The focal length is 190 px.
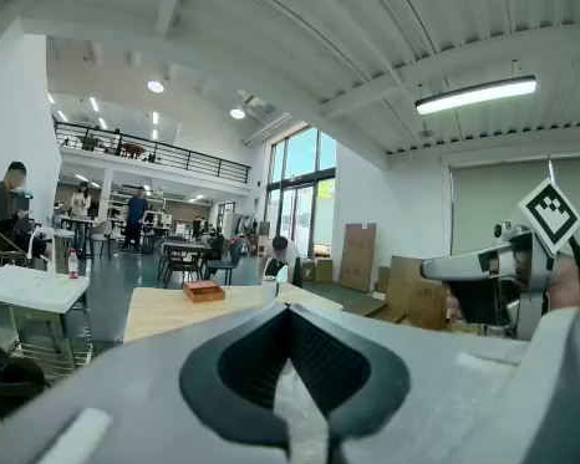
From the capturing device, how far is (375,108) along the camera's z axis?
1.94 meters

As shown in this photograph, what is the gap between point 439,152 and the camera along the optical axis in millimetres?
2475

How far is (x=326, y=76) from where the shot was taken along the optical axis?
5.022 ft

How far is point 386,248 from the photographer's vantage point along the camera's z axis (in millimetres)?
3282

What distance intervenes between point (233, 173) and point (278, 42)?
653.6cm

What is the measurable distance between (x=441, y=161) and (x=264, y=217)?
5.54m

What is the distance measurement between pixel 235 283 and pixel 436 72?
3776 millimetres

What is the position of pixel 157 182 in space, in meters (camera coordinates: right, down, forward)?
(-4.951, -1.769, 5.985)

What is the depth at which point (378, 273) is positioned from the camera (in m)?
3.31

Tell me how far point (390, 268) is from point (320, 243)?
78.85 inches

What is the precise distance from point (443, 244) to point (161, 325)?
3509 mm

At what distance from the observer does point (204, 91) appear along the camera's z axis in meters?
5.26

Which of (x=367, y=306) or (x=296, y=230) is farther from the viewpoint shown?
(x=296, y=230)

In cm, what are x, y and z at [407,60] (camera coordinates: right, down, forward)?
(107.7, -150.2, 112.5)

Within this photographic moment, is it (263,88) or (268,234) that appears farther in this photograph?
(268,234)

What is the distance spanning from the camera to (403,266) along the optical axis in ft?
9.69

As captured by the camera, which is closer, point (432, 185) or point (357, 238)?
point (432, 185)

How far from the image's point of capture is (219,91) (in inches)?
206.95

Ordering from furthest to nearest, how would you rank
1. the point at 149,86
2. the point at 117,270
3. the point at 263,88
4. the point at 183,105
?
the point at 183,105, the point at 149,86, the point at 117,270, the point at 263,88

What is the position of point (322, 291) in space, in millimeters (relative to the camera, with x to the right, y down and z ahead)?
(577, 1055, 3261)

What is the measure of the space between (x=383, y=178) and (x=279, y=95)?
8.586 feet

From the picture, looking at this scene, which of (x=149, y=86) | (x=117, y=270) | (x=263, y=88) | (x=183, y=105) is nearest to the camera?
(x=263, y=88)

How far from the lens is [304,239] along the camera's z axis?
17.463ft
